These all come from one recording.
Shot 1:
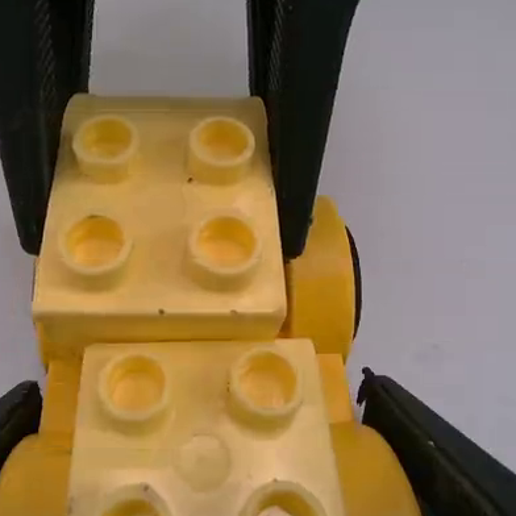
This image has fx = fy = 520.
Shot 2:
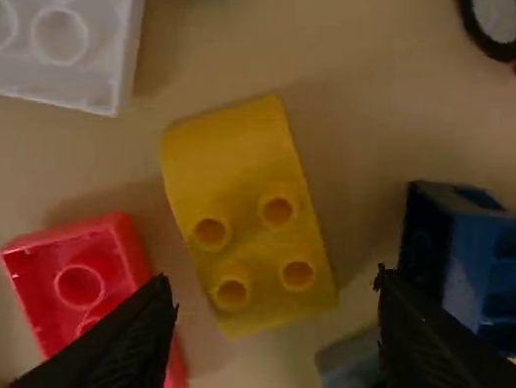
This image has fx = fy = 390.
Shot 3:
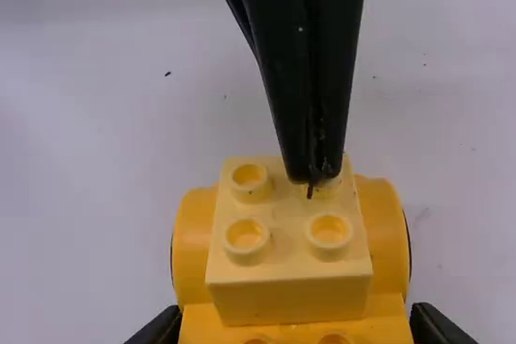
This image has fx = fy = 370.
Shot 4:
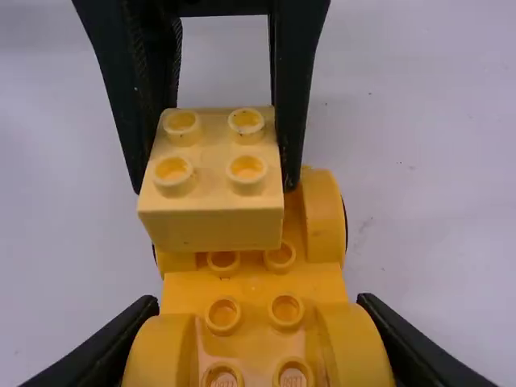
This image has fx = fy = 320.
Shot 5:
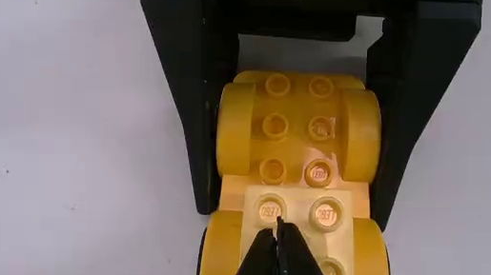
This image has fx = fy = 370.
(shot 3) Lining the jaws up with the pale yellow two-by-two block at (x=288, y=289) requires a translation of 0.3 cm to the left and 2.1 cm up.
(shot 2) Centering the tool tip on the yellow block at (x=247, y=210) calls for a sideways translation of 0.7 cm to the left.
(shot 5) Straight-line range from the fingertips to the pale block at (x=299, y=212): 1.8 cm.
